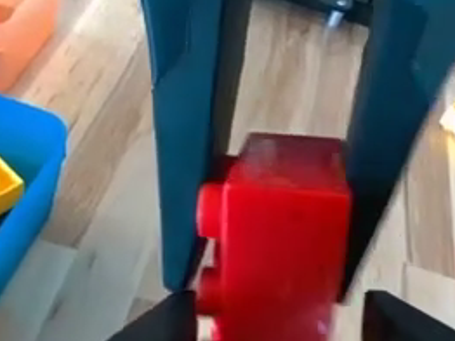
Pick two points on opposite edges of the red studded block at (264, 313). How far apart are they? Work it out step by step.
Actual span ~ 2.3 cm
Endpoints: (198, 307), (330, 320)
Span in the image = sqrt((330 - 198)**2 + (320 - 307)**2) = 133 px
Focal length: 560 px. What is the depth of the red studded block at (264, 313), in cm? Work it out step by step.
Depth = focal length * actual span / span in the image = 560 * 2.3 / 133 = 9.7 cm
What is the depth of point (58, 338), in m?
0.321
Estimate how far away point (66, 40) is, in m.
0.480
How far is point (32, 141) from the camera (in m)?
0.350
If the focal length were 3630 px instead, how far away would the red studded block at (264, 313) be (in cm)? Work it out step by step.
Depth = focal length * actual span / span in the image = 3630 * 2.3 / 133 = 62.8 cm
